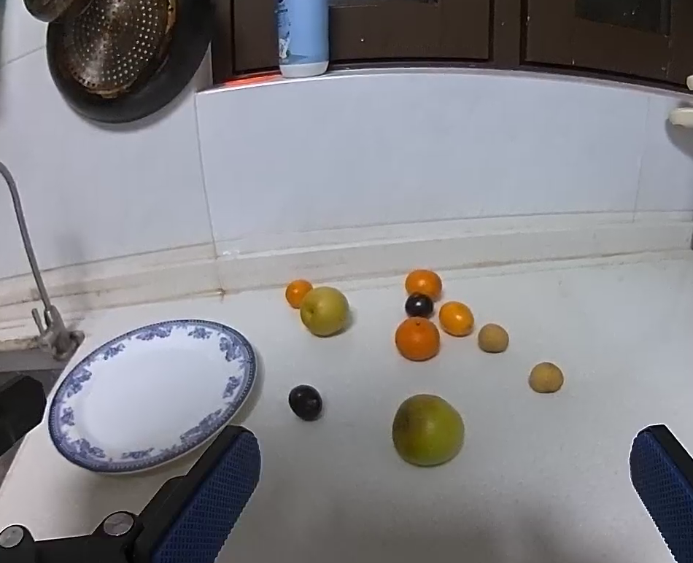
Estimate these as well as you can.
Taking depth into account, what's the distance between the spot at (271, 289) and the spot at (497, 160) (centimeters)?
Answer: 32.3 cm
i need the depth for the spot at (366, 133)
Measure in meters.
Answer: 0.503 m
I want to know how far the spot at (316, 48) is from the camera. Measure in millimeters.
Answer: 466 mm
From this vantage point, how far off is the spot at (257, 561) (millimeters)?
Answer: 235 mm
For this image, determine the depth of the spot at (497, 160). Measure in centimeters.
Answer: 52.1 cm
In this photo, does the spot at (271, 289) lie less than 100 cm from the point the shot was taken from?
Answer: Yes
